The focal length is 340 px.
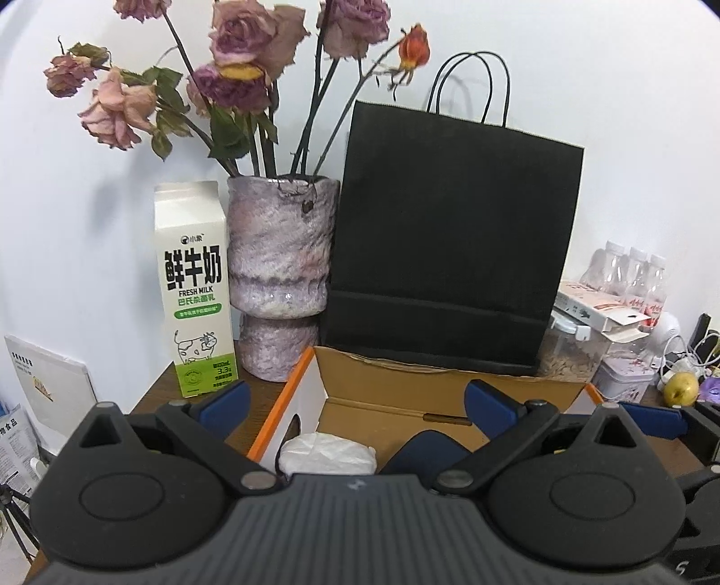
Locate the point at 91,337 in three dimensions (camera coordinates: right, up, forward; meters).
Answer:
(-0.546, -0.077, 0.526)

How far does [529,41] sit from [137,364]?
0.859 m

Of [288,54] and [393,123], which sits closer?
[288,54]

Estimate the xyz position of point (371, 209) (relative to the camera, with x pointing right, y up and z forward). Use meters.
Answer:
(0.013, 0.090, 0.326)

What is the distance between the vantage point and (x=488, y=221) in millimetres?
318

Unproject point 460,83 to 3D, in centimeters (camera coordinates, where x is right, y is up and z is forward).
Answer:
(13.4, 28.3, 36.0)

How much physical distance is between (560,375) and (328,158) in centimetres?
40.8

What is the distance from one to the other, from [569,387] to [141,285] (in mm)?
639

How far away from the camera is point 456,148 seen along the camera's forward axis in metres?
0.299

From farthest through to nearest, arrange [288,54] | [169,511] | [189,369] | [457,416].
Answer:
[457,416], [189,369], [288,54], [169,511]

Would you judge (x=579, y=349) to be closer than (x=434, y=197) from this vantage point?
No

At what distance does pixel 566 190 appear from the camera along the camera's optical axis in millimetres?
287

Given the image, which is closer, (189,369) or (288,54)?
(288,54)

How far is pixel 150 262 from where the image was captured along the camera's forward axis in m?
0.464

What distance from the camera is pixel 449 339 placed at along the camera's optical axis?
36.5 centimetres

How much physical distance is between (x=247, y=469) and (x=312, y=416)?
275 mm

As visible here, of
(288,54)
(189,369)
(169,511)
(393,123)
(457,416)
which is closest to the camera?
(169,511)

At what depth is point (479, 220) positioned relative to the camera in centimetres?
32.0

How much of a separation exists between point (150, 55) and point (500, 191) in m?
0.540

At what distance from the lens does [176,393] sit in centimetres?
34.3

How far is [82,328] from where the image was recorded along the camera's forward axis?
1.704 feet

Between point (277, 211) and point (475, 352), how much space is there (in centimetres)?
26.4

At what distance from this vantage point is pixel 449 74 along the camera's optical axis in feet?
1.168
